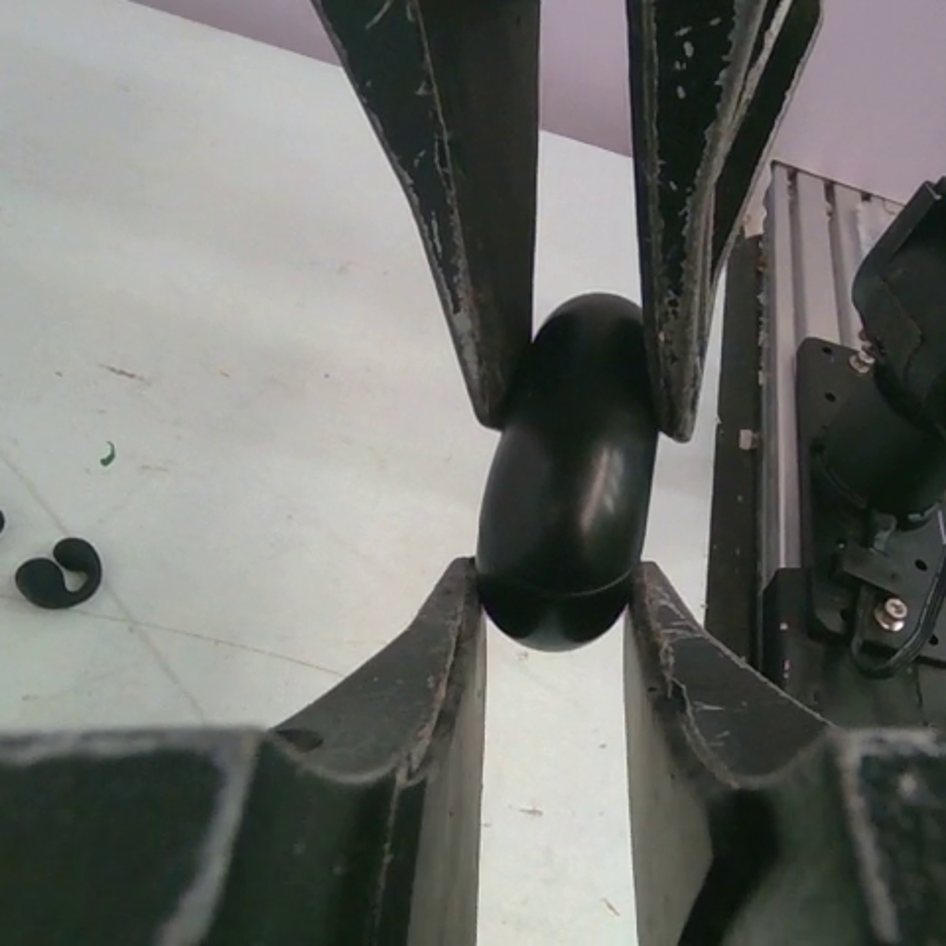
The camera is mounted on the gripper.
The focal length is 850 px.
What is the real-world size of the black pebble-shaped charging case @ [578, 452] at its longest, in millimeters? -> Roughly 60 mm.
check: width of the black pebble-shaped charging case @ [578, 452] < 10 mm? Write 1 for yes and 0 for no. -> 0
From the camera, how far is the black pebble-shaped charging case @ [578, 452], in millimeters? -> Roughly 125 mm.
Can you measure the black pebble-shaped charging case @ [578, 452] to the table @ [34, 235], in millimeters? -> Roughly 398 mm.
